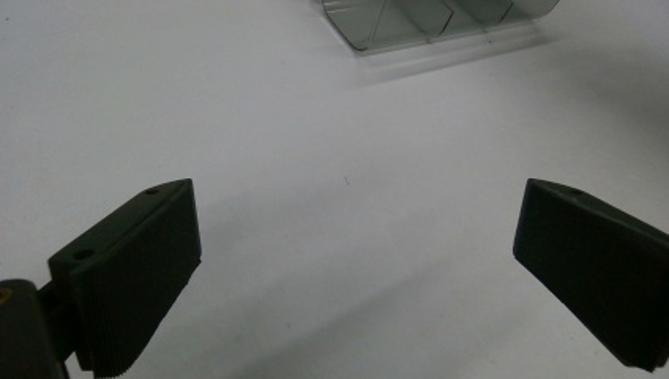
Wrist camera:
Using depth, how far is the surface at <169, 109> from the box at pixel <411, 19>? Approximately 5.7 inches.
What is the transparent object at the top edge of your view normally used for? Storing and sorting small items
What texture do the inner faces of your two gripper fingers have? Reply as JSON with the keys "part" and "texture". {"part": "inner faces of gripper fingers", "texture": "fine ridges"}
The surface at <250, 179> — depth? 5.9 inches or so.
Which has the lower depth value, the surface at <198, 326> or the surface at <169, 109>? Pretty sure it's the surface at <198, 326>.
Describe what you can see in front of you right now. I see a mostly bare, pale surface with soft shadows and a few tiny specks on it. A see-through container with dividers is partly in view at the top edge. My two dark gripper fingers are open at the left and right, with nothing between them.
